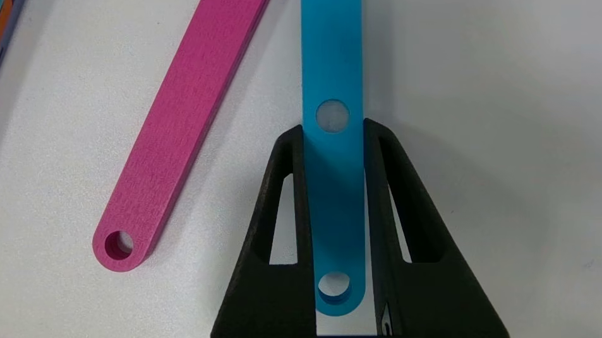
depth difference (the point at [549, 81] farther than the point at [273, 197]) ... 2 centimetres.
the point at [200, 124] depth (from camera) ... 13 centimetres.
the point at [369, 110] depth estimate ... 13 centimetres.
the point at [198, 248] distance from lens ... 13 centimetres.
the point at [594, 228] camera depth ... 13 centimetres.
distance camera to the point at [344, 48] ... 12 centimetres.
